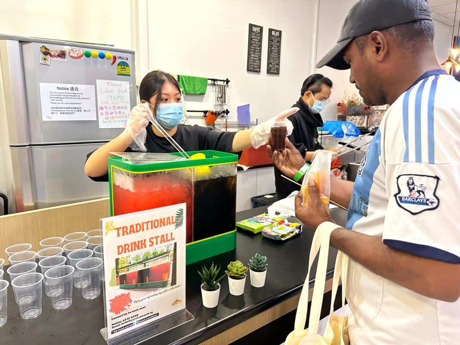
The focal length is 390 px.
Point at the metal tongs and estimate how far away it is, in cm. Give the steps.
Pixel: (167, 135)
Edges: (145, 101), (188, 158)
Span in pixels = √((188 − 145)² + (158 − 101)²) = 71 px
Physical span ≈ 27.4 cm
Depth = focal length × physical span ÷ span in pixels = 390 × 27.4 ÷ 71 = 150.5 cm
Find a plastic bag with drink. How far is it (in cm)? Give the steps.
Pixel: (319, 177)
Edges: (307, 206), (324, 150)
Span in pixels = √((324 − 307)² + (206 − 150)²) = 59 px
Physical span ≈ 18.3 cm
Depth = focal length × physical span ÷ span in pixels = 390 × 18.3 ÷ 59 = 121.0 cm
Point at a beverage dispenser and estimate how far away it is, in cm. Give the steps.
Pixel: (180, 188)
Edges: (108, 162), (235, 219)
Span in pixels = √((235 − 108)² + (219 − 162)²) = 139 px
Physical span ≈ 45.5 cm
Depth = focal length × physical span ÷ span in pixels = 390 × 45.5 ÷ 139 = 127.7 cm
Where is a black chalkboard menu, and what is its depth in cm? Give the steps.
Pixel: (254, 48)
Edges: (253, 71), (255, 24)
Span in pixels = √((255 − 253)² + (71 − 24)²) = 47 px
Physical span ≈ 45.2 cm
Depth = focal length × physical span ÷ span in pixels = 390 × 45.2 ÷ 47 = 375.1 cm
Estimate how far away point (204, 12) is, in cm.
336.8
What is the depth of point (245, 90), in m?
3.863
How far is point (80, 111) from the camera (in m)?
2.418
